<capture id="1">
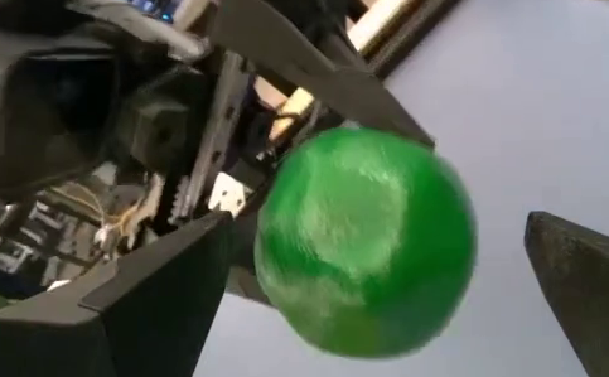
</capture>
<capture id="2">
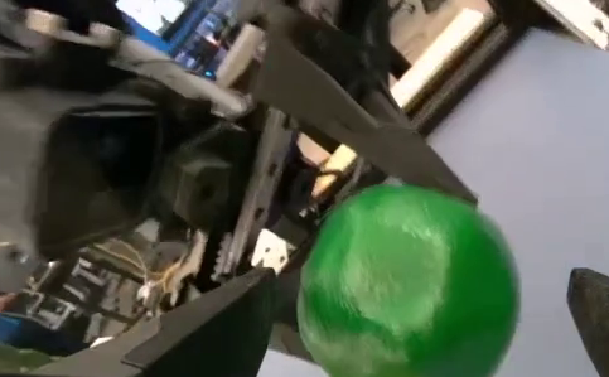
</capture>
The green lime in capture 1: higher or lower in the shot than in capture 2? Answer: Higher.
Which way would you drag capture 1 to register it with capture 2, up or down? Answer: Down.
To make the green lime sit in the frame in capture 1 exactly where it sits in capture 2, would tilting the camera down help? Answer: No.
